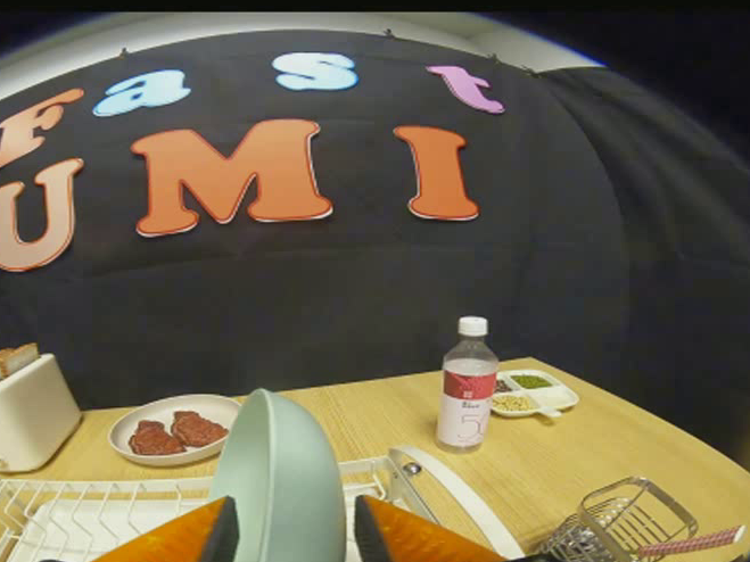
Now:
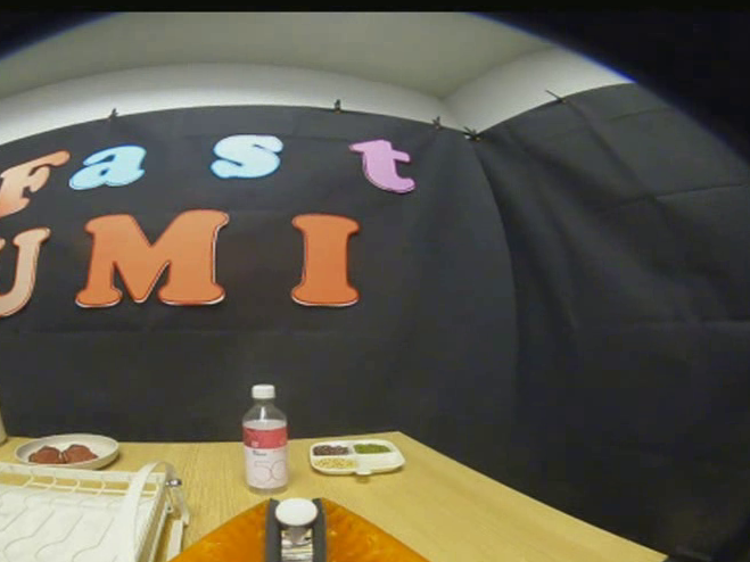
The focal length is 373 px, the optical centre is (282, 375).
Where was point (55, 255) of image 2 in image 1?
[96, 184]
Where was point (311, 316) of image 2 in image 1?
[433, 231]
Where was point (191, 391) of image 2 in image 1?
[307, 326]
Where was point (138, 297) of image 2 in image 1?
[221, 217]
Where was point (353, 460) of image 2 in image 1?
[526, 397]
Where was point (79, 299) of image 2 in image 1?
[141, 228]
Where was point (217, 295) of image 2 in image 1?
[324, 208]
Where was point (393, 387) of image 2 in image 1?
[518, 308]
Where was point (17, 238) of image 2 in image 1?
[39, 176]
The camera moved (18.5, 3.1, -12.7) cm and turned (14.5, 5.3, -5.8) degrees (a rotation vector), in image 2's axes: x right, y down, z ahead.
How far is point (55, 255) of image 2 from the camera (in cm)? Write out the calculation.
In image 1: (96, 184)
Lens distortion: too large to triangulate
Depth ~ 75.0 cm
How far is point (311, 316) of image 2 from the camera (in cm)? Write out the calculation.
In image 1: (433, 231)
Lens distortion: too large to triangulate
Depth ~ 82.6 cm
